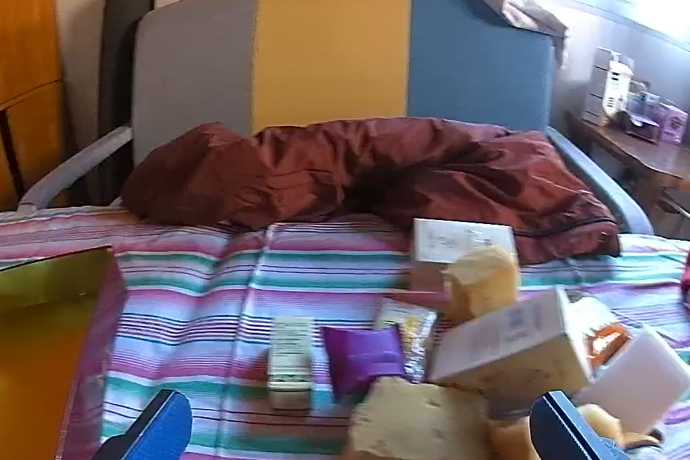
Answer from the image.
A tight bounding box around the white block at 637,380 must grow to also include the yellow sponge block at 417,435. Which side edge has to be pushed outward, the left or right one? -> left
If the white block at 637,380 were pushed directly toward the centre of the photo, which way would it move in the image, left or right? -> left
